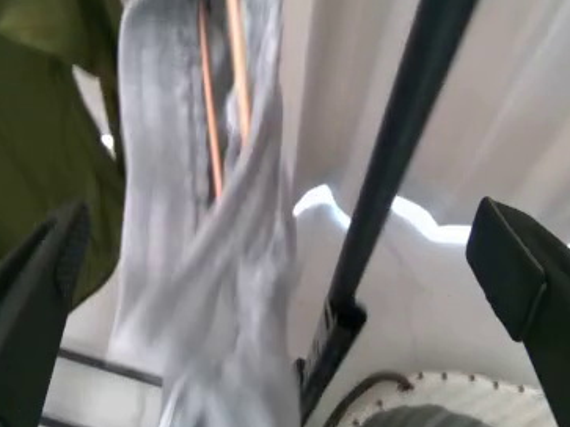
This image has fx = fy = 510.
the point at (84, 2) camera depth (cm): 45
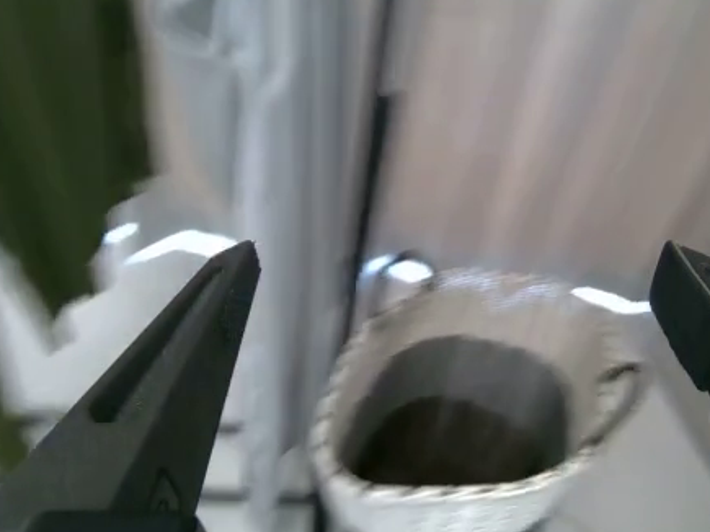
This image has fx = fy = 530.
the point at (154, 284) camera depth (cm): 135
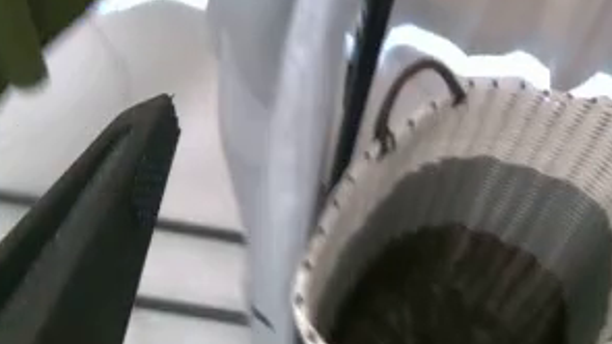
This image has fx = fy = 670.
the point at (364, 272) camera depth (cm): 99
